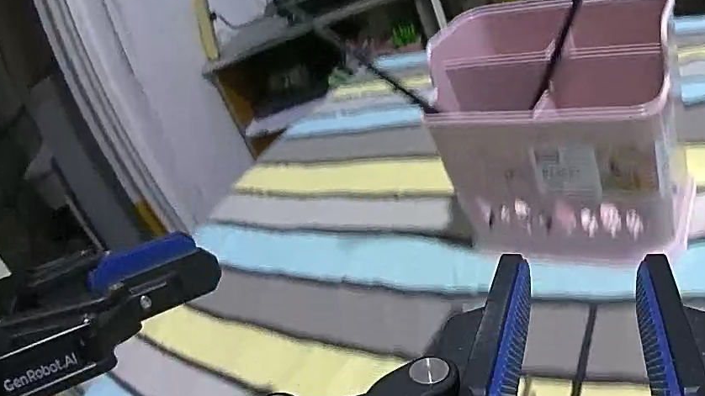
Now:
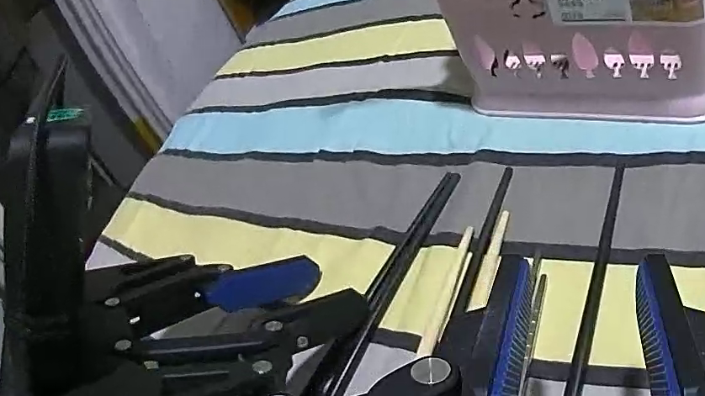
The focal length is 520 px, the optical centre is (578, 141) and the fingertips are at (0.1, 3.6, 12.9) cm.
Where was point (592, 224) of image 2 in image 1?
[571, 353]
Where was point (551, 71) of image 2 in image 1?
[538, 227]
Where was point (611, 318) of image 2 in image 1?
out of view
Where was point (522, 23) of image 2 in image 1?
[514, 190]
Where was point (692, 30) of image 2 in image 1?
[651, 204]
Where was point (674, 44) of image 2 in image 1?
[637, 211]
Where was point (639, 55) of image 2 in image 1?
[609, 218]
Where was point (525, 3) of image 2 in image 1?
[517, 176]
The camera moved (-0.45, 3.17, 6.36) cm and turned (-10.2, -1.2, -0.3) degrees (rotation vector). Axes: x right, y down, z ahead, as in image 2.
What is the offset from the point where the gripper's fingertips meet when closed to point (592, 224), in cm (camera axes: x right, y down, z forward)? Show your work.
Same point in image 1: (571, 353)
Lens distortion: too large to triangulate
Estimated depth: about 22.1 cm
Right of the camera = (x - centre x) * depth / focal length = (592 - 578) * 22.1 / 520 = 0.6 cm
Down from the camera = (y - centre y) * depth / focal length = (224 - 141) * 22.1 / 520 = 3.5 cm
Offset = (right, down, depth) - fingertips = (0.6, 3.5, 22.1) - (0.1, 3.6, 12.9) = (0.5, -0.1, 9.2) cm
Would the fingertips close on that exact spot? no
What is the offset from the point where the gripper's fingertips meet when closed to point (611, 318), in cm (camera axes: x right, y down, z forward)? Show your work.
Same point in image 1: out of view, so can't triangulate
Estimated depth: about 18.7 cm
Right of the camera: about 1.2 cm
Down from the camera: about 6.6 cm
Offset = (right, down, depth) - fingertips = (1.2, 6.6, 18.7) - (0.1, 3.6, 12.9) = (1.1, 3.0, 5.8) cm
Would the fingertips close on that exact spot? no
